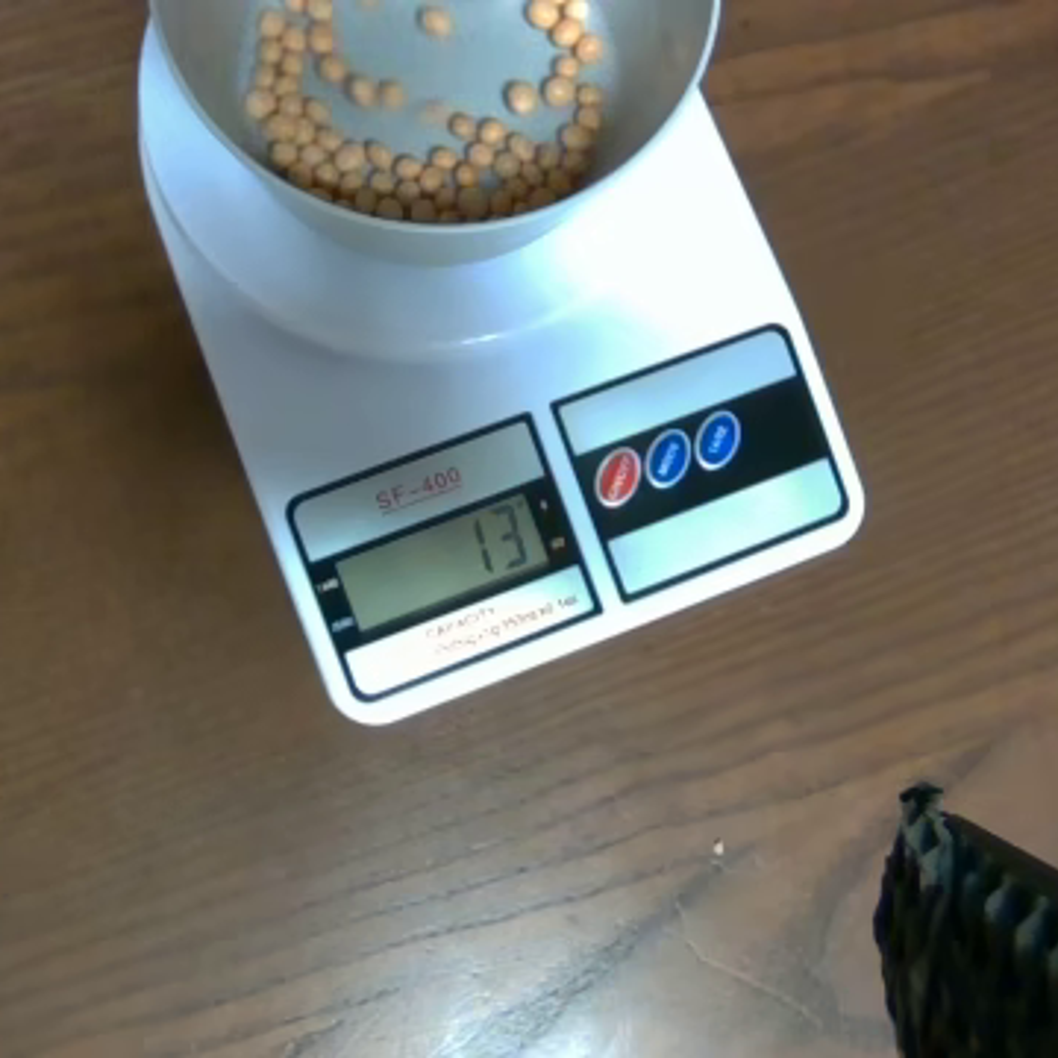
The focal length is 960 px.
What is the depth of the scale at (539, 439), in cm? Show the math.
True size ≈ 15.0 cm
Edge pixels: (217, 395), (748, 204)
Apparent size = √((748 − 217)² + (395 − 204)²) = 564 px
Distance = focal length × true size ÷ apparent size = 960 × 15.0 ÷ 564 = 25.5 cm
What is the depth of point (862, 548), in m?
0.267
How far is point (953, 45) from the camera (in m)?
0.292
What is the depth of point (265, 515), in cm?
24.0
